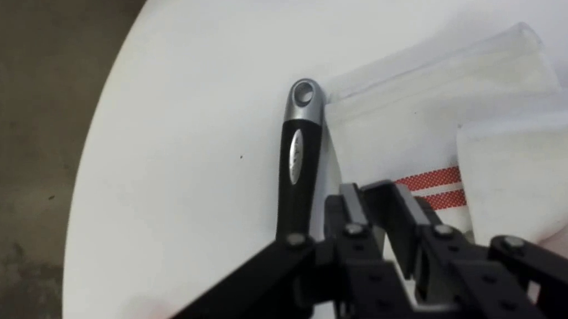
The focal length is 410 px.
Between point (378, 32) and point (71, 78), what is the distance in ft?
4.12

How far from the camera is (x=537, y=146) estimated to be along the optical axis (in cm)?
22.0

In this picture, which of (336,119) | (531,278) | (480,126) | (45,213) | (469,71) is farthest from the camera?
(45,213)

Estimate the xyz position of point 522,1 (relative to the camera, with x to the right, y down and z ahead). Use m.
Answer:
(0.156, -0.104, 0.264)

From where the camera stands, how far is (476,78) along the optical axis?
0.809 ft

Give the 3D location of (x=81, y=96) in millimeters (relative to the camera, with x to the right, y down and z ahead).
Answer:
(-631, -197, 1295)

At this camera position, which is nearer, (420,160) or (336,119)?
(420,160)

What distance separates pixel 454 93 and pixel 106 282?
0.32 m

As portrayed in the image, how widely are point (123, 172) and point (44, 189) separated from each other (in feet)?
3.91

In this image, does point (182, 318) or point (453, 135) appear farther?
point (453, 135)

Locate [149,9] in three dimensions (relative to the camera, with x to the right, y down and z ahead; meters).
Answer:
(-0.112, -0.125, 0.345)

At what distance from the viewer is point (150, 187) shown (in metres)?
0.34

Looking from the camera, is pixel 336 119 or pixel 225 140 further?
pixel 225 140

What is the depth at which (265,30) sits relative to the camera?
1.033ft

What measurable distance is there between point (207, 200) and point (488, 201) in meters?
0.20

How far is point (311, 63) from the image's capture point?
0.30 metres

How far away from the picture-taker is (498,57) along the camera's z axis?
9.38 inches

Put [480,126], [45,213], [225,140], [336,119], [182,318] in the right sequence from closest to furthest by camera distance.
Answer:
1. [182,318]
2. [480,126]
3. [336,119]
4. [225,140]
5. [45,213]

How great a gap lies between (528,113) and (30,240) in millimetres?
1534

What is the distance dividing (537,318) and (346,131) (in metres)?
0.20

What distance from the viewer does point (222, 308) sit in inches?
3.58

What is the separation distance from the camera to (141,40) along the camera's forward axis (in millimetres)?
347

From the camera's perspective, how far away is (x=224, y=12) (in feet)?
1.07
